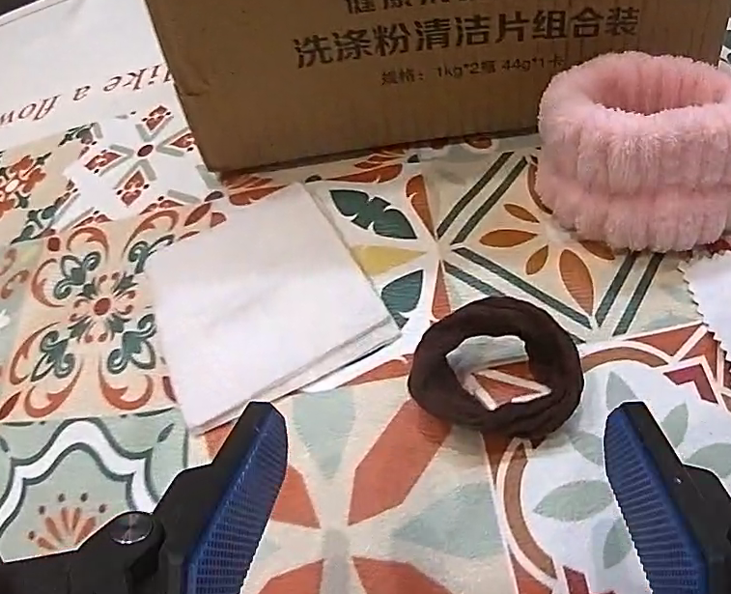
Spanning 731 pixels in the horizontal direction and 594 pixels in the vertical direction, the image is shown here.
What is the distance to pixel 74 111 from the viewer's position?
0.325 m

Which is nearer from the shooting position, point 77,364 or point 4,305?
point 77,364

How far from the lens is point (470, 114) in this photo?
0.753ft

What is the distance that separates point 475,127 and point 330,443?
141mm

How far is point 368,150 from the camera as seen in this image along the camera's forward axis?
0.250 metres

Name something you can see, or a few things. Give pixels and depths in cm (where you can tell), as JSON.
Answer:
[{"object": "brown scrunchie", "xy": [498, 381], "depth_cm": 17.7}, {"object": "fluffy pink band", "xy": [649, 155]}, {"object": "folded white cloth", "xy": [264, 313], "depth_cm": 20.0}]

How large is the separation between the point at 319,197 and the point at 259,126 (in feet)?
0.125

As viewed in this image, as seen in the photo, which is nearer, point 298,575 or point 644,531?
point 644,531

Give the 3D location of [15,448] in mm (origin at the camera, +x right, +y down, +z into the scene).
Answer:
(-131, 57, 188)

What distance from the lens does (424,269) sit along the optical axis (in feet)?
0.680

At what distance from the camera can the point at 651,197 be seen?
17.5 centimetres

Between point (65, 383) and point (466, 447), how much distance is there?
0.481 feet

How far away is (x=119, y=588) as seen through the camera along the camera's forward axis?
69 millimetres

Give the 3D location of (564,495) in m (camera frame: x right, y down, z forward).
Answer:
(0.053, 0.056, 0.151)

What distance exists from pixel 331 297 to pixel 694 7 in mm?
177

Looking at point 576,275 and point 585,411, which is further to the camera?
point 576,275

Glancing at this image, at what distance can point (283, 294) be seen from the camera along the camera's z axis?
0.203m

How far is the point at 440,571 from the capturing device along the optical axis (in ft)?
0.477
